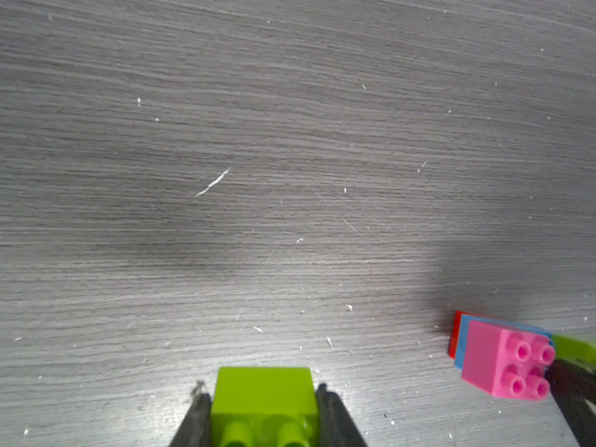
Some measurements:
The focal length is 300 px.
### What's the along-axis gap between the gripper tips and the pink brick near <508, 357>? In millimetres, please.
~45mm

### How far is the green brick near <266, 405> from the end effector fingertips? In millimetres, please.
~17mm

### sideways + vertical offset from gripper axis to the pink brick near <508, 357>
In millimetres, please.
right: 123mm, down: 26mm

